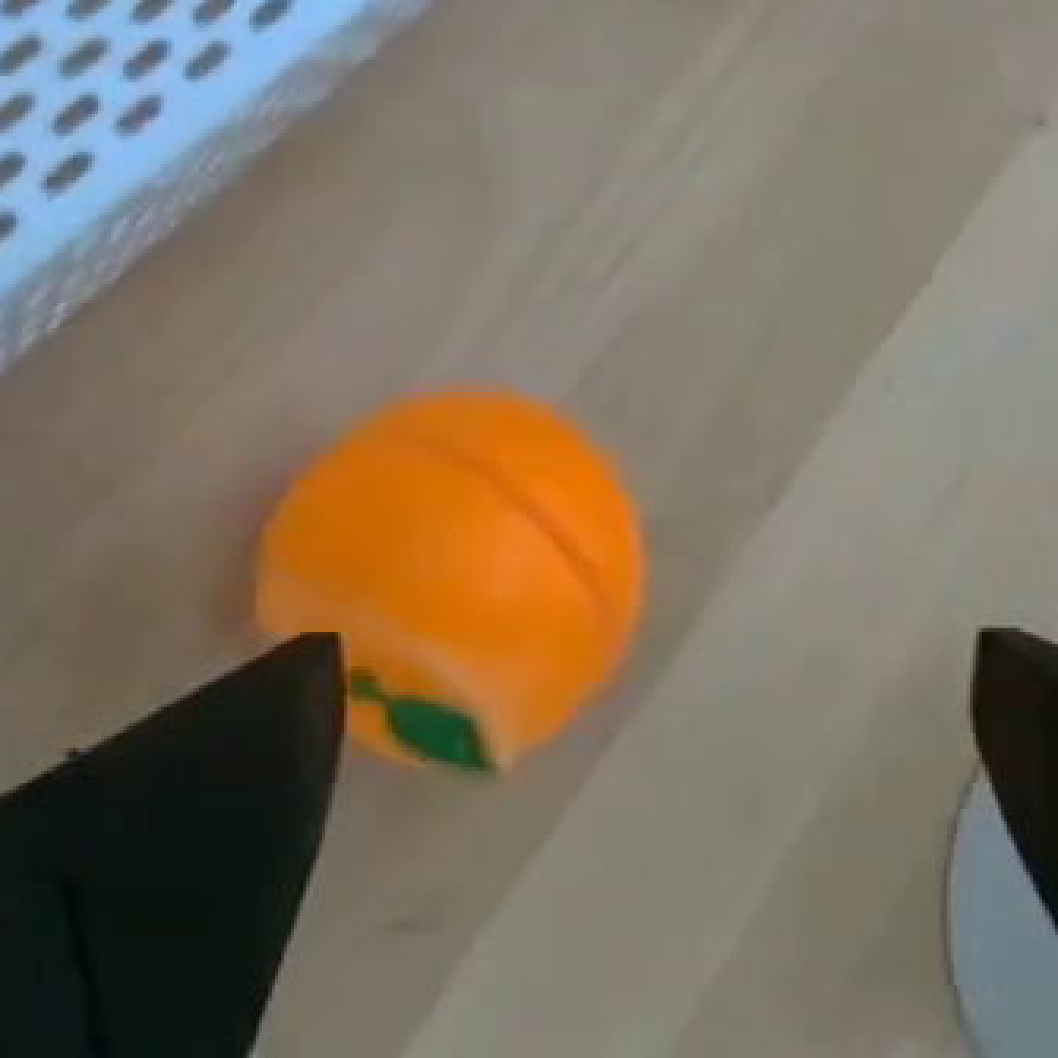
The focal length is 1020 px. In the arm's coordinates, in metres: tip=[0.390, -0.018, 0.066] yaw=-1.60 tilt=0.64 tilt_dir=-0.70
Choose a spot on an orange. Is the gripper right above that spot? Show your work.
Orange: pixel (450, 551)
Where the gripper would land: (538, 663)
Offset right in the picture: about -0.013 m
Offset up in the picture: about 0.015 m
Picture right, in the arm's axes = (cos(yaw), sin(yaw)) = (cos(-1.60), sin(-1.60)) = (-0.029, -1.000)
Picture up, in the arm's axes = (-sin(yaw), cos(yaw)) = (1.000, -0.029)
Move = offset right * picture right + offset up * picture up = -0.013 * (-0.029, -1.000) + 0.015 * (1.000, -0.029) = (0.015, 0.013) m
Target = tip + move = (0.390, -0.018) + (0.015, 0.013) = (0.405, -0.005) m
Length of the move = sqrt(0.015^2 + 0.013^2) = 0.01985 m
Lined up (within 0.02 m)? 0.01985 < 0.02, so yes
